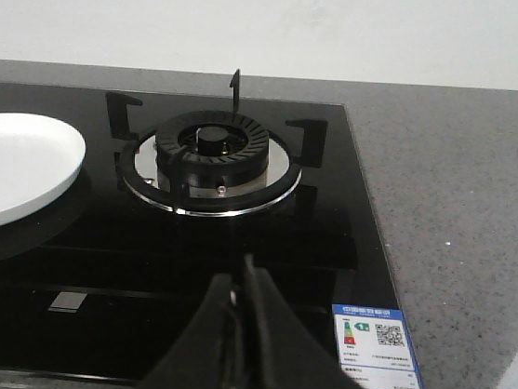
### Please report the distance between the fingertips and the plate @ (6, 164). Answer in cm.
38.5 centimeters

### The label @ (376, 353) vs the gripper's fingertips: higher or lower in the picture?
lower

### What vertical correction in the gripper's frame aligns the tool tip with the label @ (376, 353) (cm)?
12.3 centimeters down

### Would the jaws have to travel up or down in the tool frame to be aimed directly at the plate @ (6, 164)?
down

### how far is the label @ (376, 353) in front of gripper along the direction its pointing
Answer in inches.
5.0 inches

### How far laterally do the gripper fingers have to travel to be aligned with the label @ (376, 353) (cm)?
8.2 centimeters right

